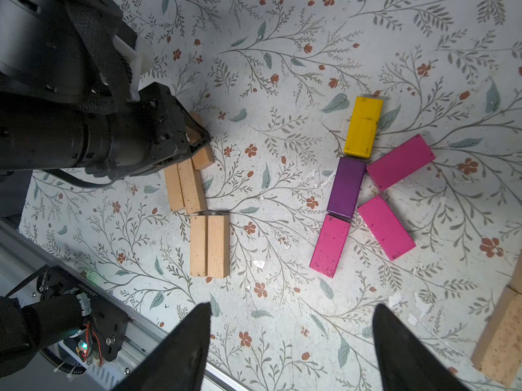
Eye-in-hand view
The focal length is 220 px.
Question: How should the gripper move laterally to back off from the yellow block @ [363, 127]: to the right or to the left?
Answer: left

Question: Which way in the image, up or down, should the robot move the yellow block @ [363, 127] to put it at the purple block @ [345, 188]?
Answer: down

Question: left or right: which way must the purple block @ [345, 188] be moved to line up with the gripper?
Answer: left

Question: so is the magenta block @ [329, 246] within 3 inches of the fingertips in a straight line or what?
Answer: nope

